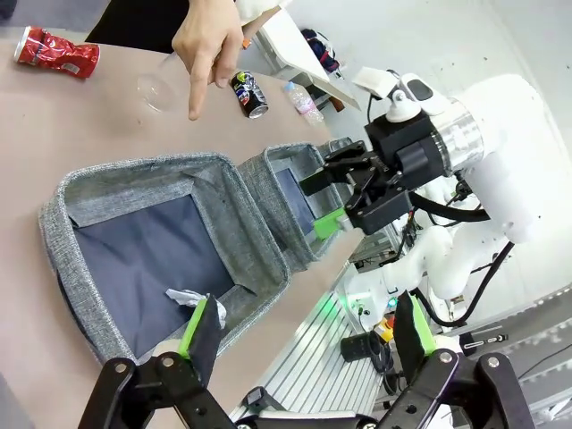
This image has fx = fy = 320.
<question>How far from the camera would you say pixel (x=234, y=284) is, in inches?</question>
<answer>18.9 in.</answer>
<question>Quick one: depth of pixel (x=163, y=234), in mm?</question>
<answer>408 mm.</answer>
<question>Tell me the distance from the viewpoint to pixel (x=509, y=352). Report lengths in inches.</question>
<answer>107.3 in.</answer>
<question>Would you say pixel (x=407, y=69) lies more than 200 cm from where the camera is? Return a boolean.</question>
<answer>True</answer>
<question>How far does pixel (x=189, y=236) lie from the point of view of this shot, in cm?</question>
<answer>44.7 cm.</answer>
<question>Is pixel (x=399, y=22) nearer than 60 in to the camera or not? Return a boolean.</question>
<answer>False</answer>
